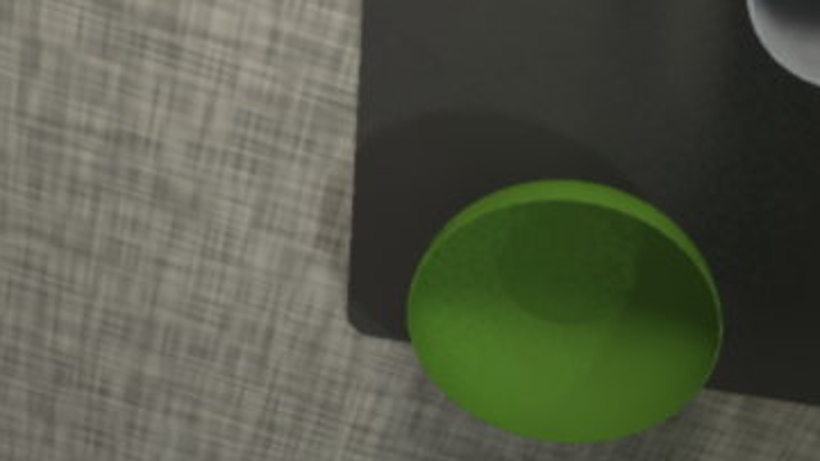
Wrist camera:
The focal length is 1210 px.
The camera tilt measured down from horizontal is 53°.
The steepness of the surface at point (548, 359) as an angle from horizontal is 34°.
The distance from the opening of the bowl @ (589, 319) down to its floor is 50mm.
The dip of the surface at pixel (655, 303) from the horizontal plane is 29°.
